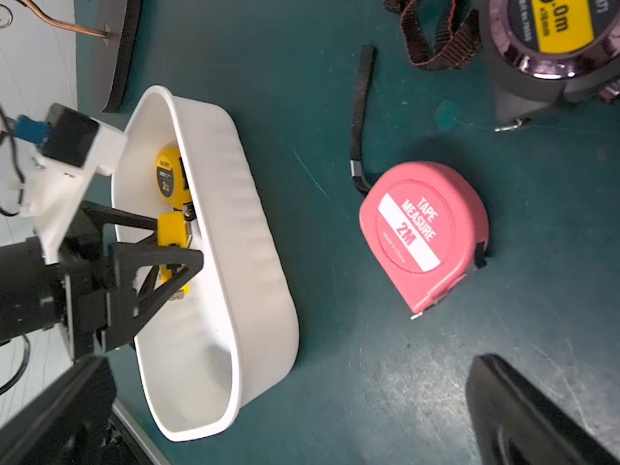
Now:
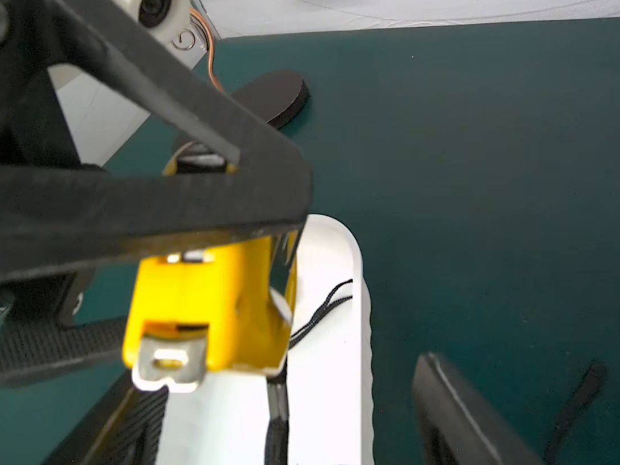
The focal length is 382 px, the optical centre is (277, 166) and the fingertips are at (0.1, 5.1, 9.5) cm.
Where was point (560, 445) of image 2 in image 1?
[362, 137]
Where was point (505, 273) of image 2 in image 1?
[298, 17]
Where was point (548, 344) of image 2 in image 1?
[336, 58]
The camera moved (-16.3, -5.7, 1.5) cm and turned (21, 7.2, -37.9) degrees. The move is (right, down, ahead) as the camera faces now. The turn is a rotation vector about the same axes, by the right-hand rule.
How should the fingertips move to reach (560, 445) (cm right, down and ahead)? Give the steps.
Same point in image 1: (362, 137)
Lens distortion: small
Without the rotation = (362, 137) rotated by (-21, -7.2, 37.9) degrees = (273, 316)
Shift in x = 273 - 560 = -287 px
Pixels from centre = 273 - 277 = -4 px
Depth = (focal length * move right - pixels from centre * move ahead) / shift = (382 * (-16.3) - (-4) * 1.5) / (-287) = (-6226.6 - (-6)) / (-287) = -6220.6 / (-287) = 21.7 cm
Right of the camera: about 16.1 cm
Down from the camera: about 14.9 cm
Offset = (right, down, depth) - fingertips = (16.1, 14.9, 21.7) - (0.1, 5.1, 9.5) = (16.0, 9.8, 12.2) cm
Would closing now pinch that exact spot? no
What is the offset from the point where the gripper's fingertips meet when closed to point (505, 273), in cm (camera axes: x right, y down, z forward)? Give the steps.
Same point in image 1: (298, 17)
Lens distortion: small
Without the rotation = (298, 17) rotated by (-21, -7.2, 37.9) degrees = (291, 181)
Shift in x = 291 - 505 = -214 px
Pixels from centre = 291 - 277 = 14 px
Depth = (focal length * move right - pixels from centre * move ahead) / shift = (382 * (-16.3) - 14 * 1.5) / (-214) = (-6226.6 - 21) / (-214) = -6247.6 / (-214) = 29.2 cm
Right of the camera: about 17.4 cm
Down from the camera: about 7.7 cm
Offset = (right, down, depth) - fingertips = (17.4, 7.7, 29.2) - (0.1, 5.1, 9.5) = (17.3, 2.6, 19.7) cm
Would closing now pinch that exact spot? no
